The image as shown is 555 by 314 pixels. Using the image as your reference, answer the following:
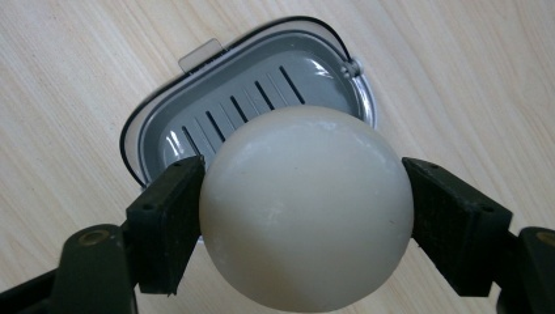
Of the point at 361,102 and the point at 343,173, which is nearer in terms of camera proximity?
the point at 343,173

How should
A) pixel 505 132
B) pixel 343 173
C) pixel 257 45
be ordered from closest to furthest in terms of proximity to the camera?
pixel 343 173 → pixel 257 45 → pixel 505 132

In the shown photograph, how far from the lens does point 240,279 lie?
0.263 feet

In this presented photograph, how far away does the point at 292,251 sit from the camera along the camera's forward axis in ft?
0.248

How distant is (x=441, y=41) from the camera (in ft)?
0.642

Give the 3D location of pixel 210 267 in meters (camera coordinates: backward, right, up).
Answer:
(-0.205, -0.048, -0.080)

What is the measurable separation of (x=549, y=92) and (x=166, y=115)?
0.262m

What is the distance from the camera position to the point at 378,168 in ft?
0.247

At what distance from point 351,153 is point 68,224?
0.697 feet

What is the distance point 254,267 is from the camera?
78 mm

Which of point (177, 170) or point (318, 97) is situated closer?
point (177, 170)

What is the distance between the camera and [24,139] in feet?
0.627

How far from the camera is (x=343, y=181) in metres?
0.073

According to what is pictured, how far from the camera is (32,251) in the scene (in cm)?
19.9

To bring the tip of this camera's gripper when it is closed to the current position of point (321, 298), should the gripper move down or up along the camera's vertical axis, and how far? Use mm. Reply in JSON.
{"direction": "down", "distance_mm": 33}

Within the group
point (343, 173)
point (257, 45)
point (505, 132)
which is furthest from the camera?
point (505, 132)

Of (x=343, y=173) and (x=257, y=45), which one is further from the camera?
(x=257, y=45)

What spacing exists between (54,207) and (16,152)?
0.145 ft

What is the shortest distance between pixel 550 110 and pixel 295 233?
0.776 feet

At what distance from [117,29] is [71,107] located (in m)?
0.061

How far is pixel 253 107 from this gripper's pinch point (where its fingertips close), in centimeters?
8.7

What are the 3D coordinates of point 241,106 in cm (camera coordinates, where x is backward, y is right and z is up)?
(-18.4, -2.3, 3.2)

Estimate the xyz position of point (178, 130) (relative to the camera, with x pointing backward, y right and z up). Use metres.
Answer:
(-0.173, -0.060, 0.016)

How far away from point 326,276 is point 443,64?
186 mm

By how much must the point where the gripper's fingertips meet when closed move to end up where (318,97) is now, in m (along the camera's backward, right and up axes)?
(-0.080, 0.019, 0.047)

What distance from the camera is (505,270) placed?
65mm

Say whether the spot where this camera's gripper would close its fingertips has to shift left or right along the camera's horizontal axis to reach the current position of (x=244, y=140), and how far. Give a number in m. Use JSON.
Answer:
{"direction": "left", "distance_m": 0.018}
